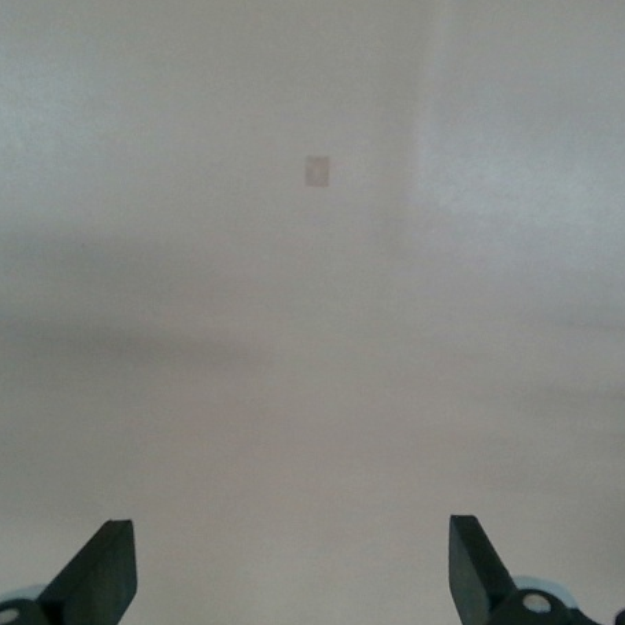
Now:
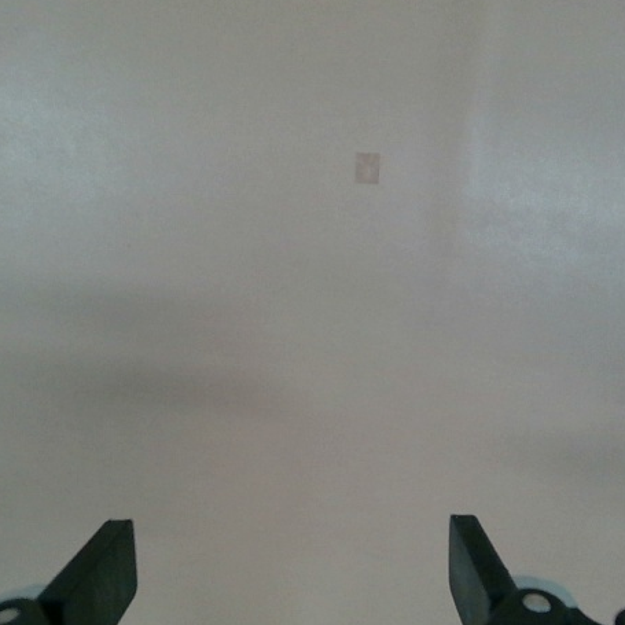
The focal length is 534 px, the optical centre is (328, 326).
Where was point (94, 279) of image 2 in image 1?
[50, 278]
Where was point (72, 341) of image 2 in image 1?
[30, 338]
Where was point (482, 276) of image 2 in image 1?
[427, 275]
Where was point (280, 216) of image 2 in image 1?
[234, 217]
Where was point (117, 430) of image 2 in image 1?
[79, 423]
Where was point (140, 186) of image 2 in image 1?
[94, 186]
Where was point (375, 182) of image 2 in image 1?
[326, 184]
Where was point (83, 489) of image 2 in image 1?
[47, 479]
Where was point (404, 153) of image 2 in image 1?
[353, 157]
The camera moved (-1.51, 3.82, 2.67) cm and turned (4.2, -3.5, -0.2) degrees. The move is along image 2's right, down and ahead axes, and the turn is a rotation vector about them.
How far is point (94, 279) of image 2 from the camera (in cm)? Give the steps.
Same point in image 1: (50, 278)
Lens distortion: small
Without the rotation = (50, 278) rotated by (-4.2, 3.5, 0.2) degrees = (91, 317)
Disparity in y = 317 - 279 = 38 px
Pixels from centre = 317 - 326 = -9 px
Depth = (focal length × move down - pixels from centre × move ahead) / disparity = (534 × 3.82 - (-9) × 2.67) / 38 = (2039.88 - (-24.03)) / 38 = 2063.91 / 38 = 54.3 cm
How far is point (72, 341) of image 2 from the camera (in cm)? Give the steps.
Same point in image 1: (30, 338)
Lens distortion: small
Without the rotation = (30, 338) rotated by (-4.2, 3.5, 0.2) degrees = (70, 375)
Disparity in y = 375 - 341 = 34 px
Pixels from centre = 375 - 326 = 49 px
Depth = (focal length × move down - pixels from centre × move ahead) / disparity = (534 × 3.82 - 49 × 2.67) / 34 = (2039.88 - 130.83) / 34 = 1909.05 / 34 = 56.1 cm
